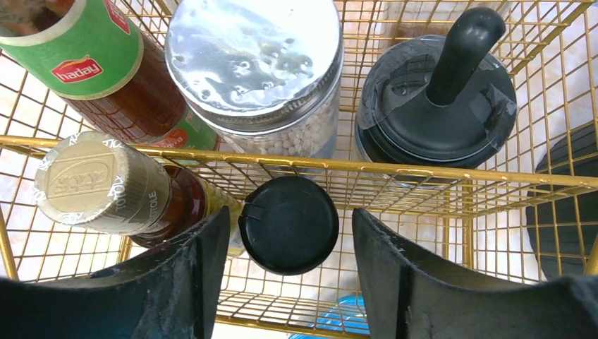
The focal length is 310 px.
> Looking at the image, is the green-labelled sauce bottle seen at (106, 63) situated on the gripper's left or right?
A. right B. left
B
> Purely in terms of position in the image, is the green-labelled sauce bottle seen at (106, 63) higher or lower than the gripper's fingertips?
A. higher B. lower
A
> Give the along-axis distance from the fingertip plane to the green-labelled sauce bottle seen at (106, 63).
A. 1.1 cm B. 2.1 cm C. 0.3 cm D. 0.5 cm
B
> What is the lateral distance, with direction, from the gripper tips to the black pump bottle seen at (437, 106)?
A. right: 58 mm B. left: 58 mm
A
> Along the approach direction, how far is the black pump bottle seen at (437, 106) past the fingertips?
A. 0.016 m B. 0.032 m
A
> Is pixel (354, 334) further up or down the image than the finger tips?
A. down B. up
A
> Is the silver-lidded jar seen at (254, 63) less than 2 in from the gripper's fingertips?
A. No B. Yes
A
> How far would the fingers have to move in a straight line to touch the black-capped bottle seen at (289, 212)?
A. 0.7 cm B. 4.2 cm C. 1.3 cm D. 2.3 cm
D
